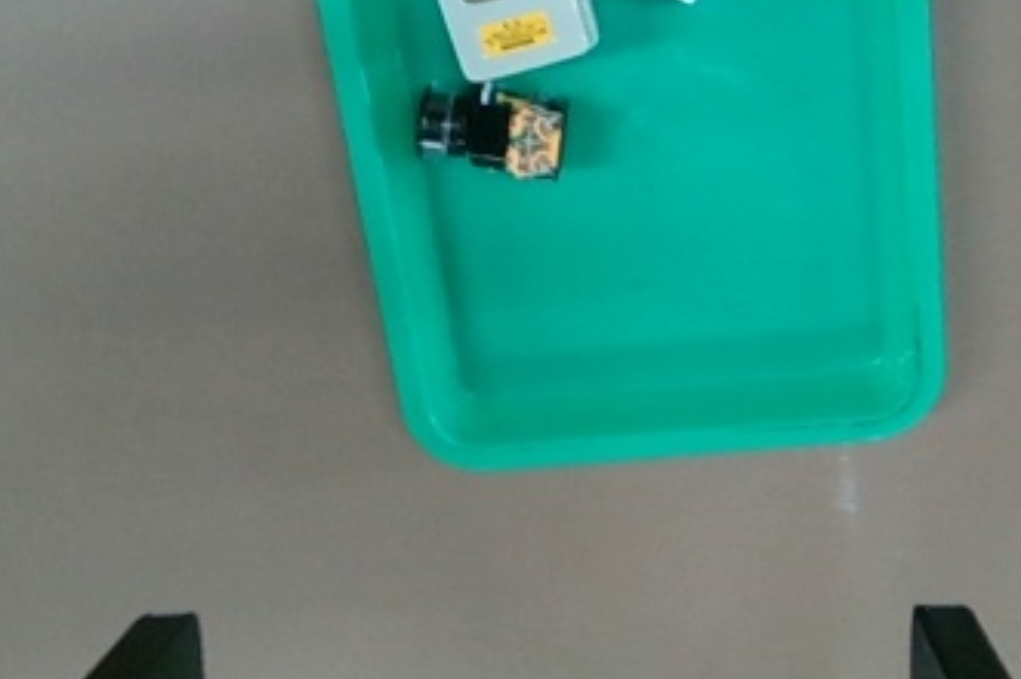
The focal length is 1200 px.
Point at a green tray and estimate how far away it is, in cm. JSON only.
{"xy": [723, 276], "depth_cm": 59.0}
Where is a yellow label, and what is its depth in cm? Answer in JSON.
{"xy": [529, 29], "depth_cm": 51.0}
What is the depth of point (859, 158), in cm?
56.6
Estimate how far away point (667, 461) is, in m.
0.63
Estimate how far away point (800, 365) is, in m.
0.60
